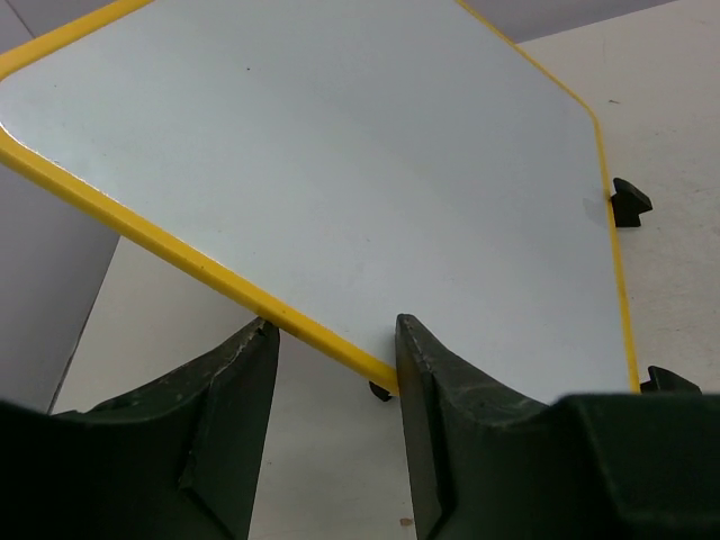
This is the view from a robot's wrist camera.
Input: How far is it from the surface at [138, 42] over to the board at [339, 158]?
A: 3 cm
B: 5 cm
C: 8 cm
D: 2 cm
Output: C
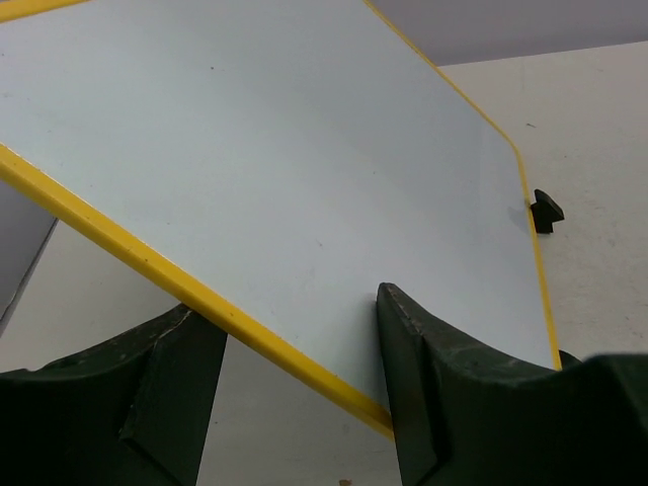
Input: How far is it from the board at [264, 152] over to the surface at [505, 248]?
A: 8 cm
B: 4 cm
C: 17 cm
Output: C
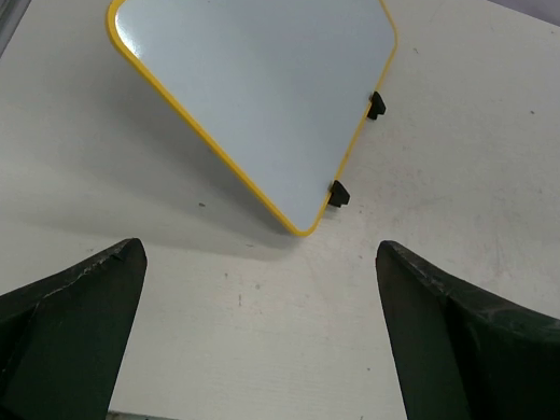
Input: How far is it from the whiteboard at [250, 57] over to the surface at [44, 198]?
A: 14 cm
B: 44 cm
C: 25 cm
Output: C
